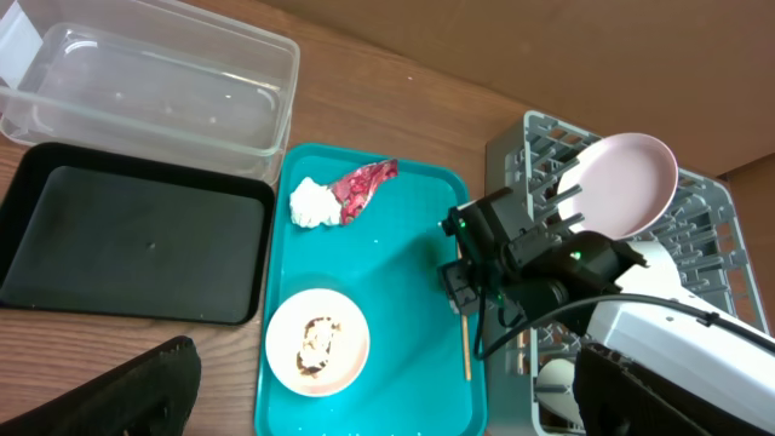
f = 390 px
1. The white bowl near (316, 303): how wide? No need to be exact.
12 cm
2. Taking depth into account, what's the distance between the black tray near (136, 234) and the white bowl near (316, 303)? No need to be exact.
23 cm
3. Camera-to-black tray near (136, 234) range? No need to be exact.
47 cm
